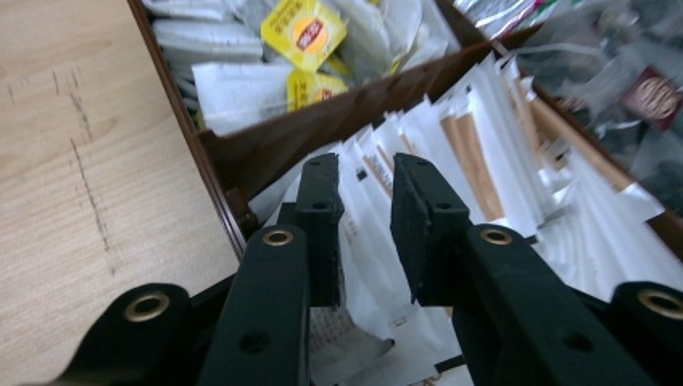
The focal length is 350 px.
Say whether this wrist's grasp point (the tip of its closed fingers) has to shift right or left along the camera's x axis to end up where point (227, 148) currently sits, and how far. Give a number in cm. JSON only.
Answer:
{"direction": "left", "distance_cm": 4.3}

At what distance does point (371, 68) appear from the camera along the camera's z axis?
0.15m

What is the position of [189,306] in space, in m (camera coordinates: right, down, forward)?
(-0.028, 0.021, 0.063)

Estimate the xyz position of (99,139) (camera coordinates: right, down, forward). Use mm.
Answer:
(-118, -27, 169)

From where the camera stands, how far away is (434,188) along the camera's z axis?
0.281 feet

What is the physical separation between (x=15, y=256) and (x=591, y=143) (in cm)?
22.7

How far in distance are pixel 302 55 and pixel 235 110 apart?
0.138ft

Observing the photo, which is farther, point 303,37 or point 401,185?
point 303,37

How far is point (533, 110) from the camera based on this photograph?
0.425 feet

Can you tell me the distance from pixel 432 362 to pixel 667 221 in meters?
0.09

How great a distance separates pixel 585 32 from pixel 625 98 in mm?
36

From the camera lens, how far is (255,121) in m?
0.13

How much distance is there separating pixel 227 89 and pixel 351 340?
3.90 inches

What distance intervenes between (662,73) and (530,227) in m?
0.09

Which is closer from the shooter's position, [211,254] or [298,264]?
[298,264]

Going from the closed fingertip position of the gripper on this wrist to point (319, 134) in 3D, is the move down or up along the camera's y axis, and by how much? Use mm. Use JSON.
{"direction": "up", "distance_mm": 19}

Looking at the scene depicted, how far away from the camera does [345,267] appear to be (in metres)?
0.12

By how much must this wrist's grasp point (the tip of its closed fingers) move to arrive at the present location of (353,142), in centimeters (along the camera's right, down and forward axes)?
(0.0, -1.5, 2.6)

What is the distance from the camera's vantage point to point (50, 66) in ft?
0.62

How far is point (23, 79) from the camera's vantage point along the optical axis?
0.598ft

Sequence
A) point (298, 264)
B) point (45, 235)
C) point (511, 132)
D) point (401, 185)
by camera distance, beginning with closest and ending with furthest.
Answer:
1. point (298, 264)
2. point (401, 185)
3. point (511, 132)
4. point (45, 235)

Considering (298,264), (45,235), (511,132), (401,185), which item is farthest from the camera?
(45,235)

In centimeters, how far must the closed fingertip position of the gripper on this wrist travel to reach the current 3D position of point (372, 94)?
4.5

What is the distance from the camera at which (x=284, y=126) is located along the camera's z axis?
0.12 metres

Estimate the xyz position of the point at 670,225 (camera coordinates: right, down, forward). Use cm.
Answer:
(10.4, 1.0, 11.0)

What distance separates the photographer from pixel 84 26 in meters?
0.20

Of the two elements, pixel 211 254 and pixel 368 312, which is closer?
pixel 368 312
